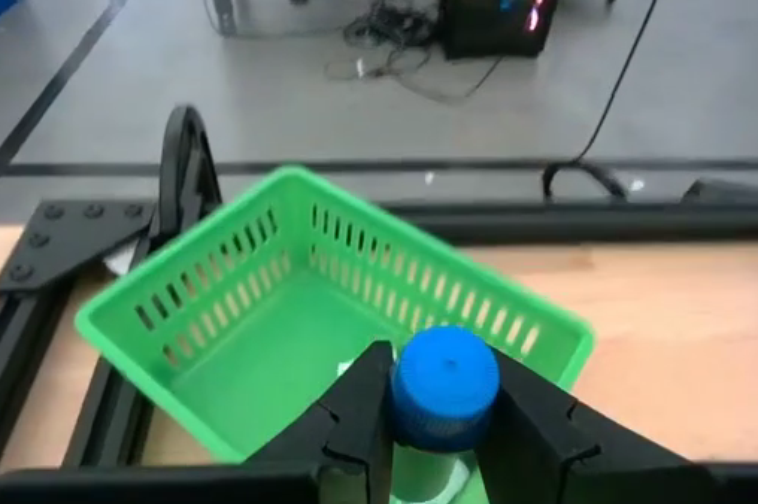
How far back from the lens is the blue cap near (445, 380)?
approx. 7.8 cm
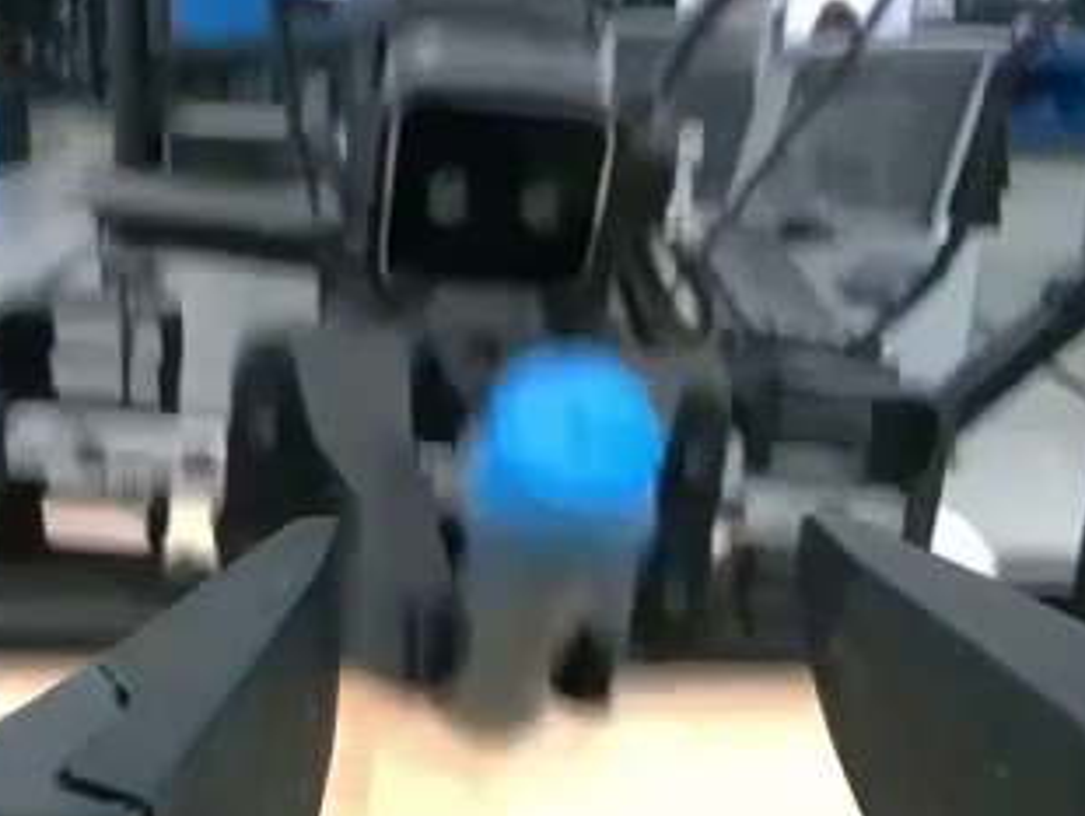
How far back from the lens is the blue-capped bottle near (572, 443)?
approx. 10.2 cm
